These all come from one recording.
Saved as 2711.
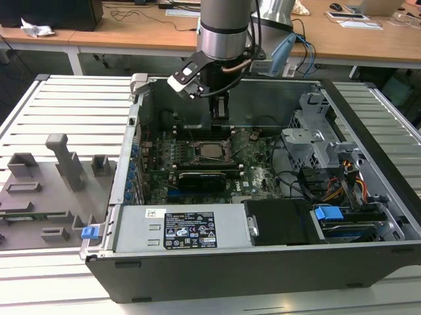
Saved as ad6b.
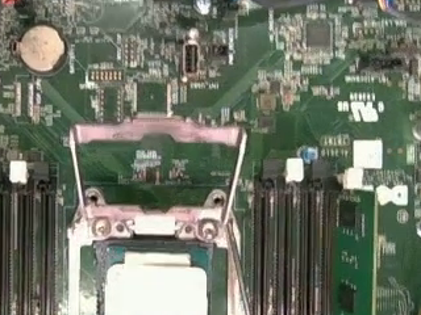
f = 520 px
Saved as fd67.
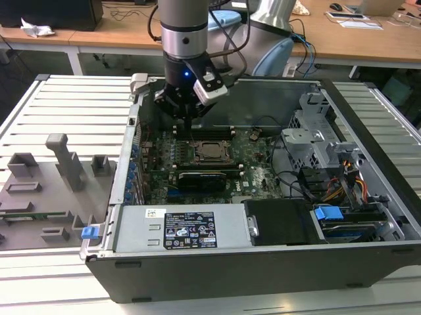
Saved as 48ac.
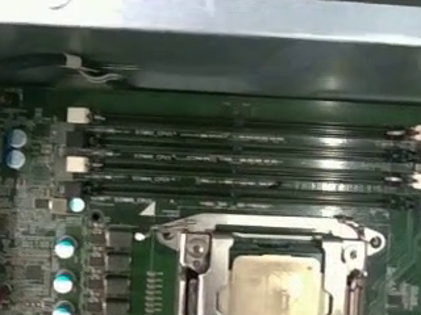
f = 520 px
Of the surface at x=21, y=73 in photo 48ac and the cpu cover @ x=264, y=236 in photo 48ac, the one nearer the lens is the surface at x=21, y=73 in photo 48ac.
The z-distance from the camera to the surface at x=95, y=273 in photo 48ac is 0.23 metres.
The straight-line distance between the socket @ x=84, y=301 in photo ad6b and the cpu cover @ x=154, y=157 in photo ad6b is 0.07 metres.
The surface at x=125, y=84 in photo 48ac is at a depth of 0.22 metres.
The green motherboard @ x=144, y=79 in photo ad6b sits 0.23 metres from the camera.
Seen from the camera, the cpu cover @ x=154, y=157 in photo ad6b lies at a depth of 0.23 metres.
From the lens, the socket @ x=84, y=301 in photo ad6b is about 0.23 metres away.
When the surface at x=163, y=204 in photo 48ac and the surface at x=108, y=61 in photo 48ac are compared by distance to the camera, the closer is the surface at x=108, y=61 in photo 48ac.
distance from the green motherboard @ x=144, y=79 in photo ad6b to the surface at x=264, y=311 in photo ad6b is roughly 0.12 metres
